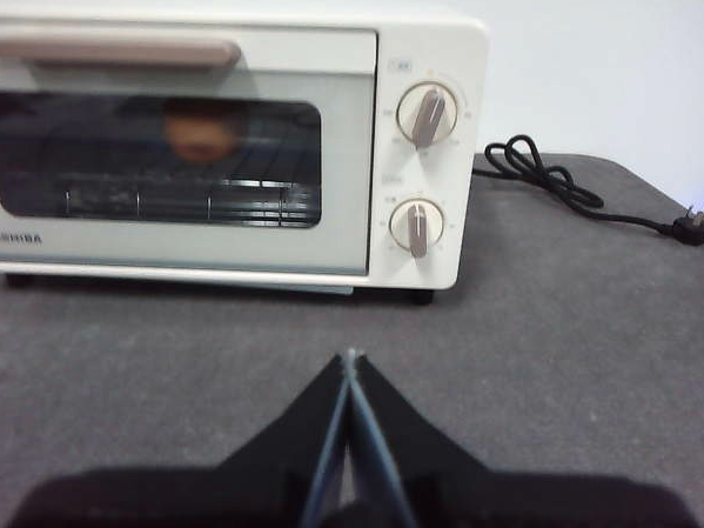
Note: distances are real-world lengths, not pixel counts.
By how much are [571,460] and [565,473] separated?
0.011 meters

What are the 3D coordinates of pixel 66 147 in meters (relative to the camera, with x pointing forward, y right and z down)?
(0.348, -0.186, -0.076)

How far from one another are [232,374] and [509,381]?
0.588 ft

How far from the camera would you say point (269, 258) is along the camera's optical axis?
15.12 inches

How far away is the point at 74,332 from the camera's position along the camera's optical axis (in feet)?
1.221

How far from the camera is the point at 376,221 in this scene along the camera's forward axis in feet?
1.193

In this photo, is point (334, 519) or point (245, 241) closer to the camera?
point (334, 519)

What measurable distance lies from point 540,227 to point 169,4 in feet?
1.343

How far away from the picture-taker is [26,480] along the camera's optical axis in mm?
265

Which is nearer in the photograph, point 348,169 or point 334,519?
point 334,519

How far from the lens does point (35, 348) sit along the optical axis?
355mm

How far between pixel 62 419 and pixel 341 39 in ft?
0.885

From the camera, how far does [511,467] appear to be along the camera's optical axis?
28.4 centimetres

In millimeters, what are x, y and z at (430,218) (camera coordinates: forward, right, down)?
(361, 54, -31)

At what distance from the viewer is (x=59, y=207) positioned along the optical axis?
14.54 inches

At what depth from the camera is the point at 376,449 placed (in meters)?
0.090

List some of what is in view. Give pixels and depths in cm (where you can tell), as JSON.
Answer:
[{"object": "oven", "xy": [228, 147], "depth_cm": 34.6}, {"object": "black power cord", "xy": [578, 193]}, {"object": "potato", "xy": [201, 133], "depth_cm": 34.1}]

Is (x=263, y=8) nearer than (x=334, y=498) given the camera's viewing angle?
No
